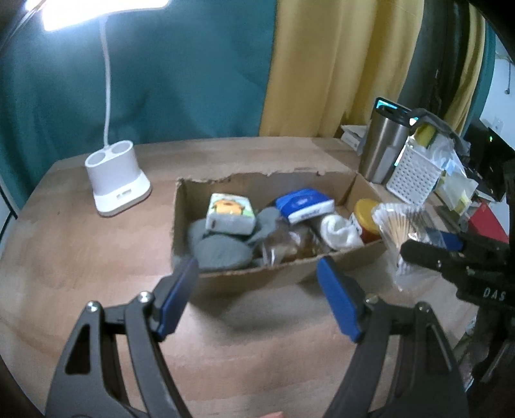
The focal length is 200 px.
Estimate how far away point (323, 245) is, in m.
0.202
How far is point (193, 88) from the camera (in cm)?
34.2
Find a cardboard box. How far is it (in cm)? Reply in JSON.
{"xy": [346, 187], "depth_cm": 28.6}
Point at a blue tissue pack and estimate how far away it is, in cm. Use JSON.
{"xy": [304, 204], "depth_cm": 20.6}
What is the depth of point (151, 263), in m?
0.204
